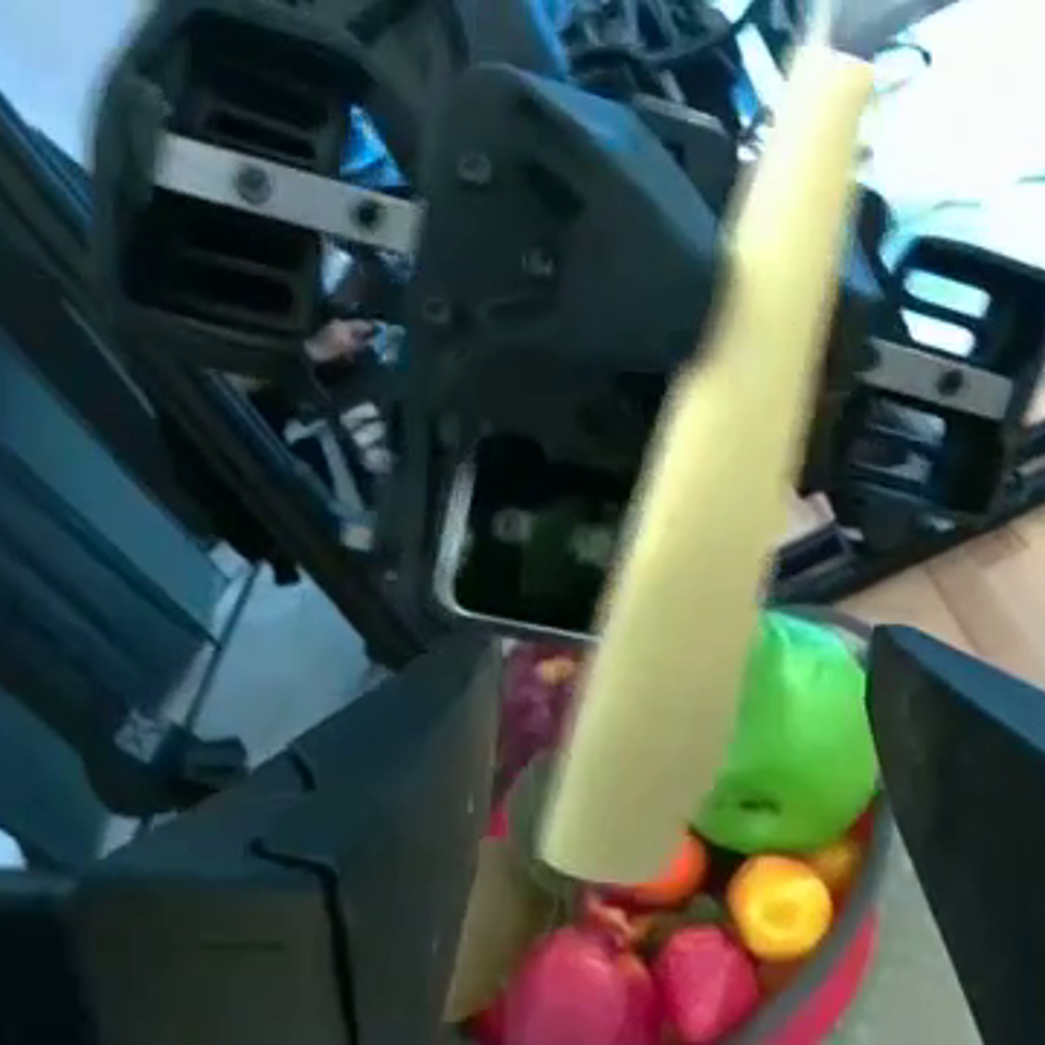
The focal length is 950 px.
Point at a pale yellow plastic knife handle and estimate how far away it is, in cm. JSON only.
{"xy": [706, 526], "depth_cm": 11.3}
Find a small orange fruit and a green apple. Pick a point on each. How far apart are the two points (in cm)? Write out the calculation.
Small orange fruit: at (776, 889), depth ≈ 28.9 cm
Green apple: at (796, 785), depth ≈ 29.3 cm
Difference across the image ≈ 3.2 cm
Depth difference = 29.3 - 28.9 = 0.4 cm
Total distance = √(difference across the image² + depth difference²) = √(3.2² + 0.4²) = 3.2 cm
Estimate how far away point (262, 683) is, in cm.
305.7
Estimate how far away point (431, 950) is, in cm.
7.9
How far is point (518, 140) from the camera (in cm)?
15.5
